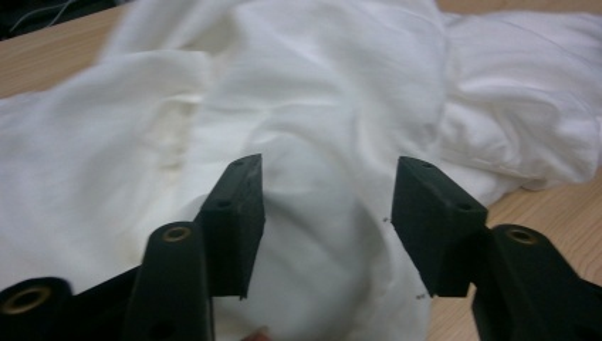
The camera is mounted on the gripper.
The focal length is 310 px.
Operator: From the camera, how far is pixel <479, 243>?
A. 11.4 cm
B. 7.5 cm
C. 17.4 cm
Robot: B
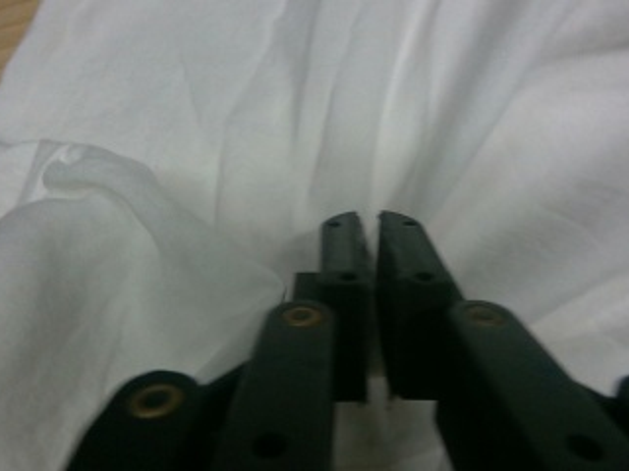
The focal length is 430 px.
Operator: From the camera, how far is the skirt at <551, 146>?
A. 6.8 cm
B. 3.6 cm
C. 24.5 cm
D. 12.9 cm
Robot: D
